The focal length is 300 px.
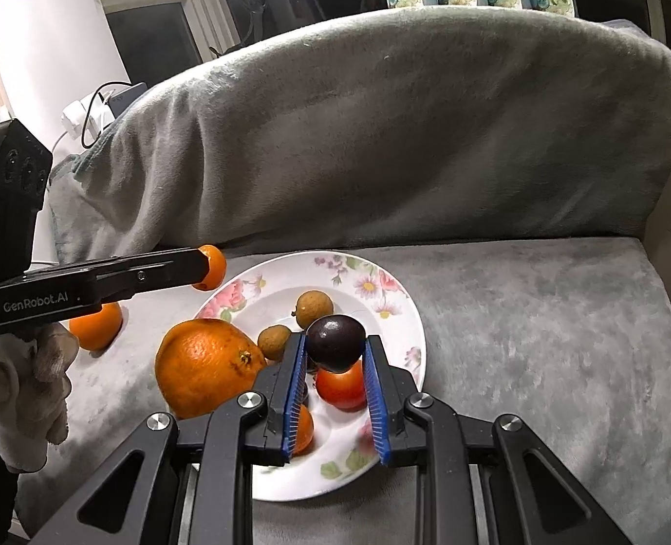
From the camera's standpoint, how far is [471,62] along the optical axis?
144mm

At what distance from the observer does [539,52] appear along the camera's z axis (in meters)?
0.120

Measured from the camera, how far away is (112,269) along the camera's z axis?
11.1 centimetres

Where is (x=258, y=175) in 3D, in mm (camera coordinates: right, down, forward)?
(-64, -81, 236)

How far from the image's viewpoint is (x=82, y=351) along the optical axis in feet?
0.899

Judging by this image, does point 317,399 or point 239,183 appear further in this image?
point 239,183

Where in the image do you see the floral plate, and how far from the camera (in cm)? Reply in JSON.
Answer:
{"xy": [401, 320], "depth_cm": 17.6}

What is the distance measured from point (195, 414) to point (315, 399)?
7.4cm

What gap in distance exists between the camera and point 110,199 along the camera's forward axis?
0.288m

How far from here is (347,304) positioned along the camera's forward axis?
0.213m

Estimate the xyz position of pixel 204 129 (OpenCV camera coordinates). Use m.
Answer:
(-0.108, -0.118, 0.209)

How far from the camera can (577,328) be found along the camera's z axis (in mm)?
156

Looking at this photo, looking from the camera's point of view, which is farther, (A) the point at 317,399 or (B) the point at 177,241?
(B) the point at 177,241

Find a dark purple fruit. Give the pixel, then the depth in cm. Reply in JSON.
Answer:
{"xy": [336, 342], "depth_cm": 11.1}

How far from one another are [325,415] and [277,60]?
239 mm

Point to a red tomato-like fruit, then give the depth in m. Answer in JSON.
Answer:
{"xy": [342, 387], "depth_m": 0.154}

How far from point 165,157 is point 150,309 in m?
0.168

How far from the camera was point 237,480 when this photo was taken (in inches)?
2.00

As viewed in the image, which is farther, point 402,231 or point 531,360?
point 402,231

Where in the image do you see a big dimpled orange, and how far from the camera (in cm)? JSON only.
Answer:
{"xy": [206, 366], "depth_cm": 14.2}

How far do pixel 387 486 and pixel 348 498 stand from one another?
22mm
